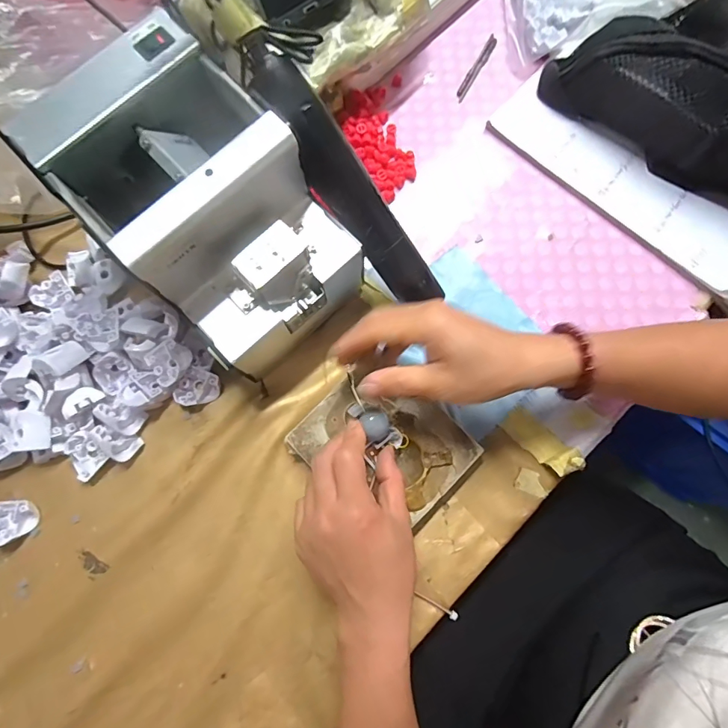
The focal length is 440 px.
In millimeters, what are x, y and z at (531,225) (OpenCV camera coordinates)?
(153, -127, 400)

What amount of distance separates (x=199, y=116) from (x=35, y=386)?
0.809 ft

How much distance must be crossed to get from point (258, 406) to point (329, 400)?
6.5 cm

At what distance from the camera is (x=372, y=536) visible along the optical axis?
26.0 centimetres

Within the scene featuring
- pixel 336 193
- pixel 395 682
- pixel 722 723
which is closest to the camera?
pixel 722 723

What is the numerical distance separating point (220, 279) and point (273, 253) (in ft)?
0.159

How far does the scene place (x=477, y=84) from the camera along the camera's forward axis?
44.0 centimetres

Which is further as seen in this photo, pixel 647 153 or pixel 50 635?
pixel 647 153

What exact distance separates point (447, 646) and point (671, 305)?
369 mm

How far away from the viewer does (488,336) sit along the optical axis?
0.876ft

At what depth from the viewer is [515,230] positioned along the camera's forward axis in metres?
0.399

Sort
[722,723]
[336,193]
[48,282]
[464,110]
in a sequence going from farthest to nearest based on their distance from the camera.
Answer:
[464,110], [48,282], [336,193], [722,723]

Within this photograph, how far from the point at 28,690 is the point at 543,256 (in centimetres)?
53.9

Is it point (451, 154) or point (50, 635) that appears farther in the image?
point (451, 154)

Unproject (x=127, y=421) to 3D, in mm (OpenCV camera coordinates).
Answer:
(-194, 47, 358)

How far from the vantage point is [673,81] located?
0.356 meters

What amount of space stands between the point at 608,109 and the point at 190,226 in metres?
0.387

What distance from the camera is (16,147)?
0.837ft

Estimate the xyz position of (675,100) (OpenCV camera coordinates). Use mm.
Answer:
(256, -216, 359)

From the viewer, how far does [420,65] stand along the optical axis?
0.450 meters

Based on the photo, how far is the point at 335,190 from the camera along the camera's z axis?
1.011ft

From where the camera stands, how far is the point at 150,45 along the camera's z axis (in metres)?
0.267
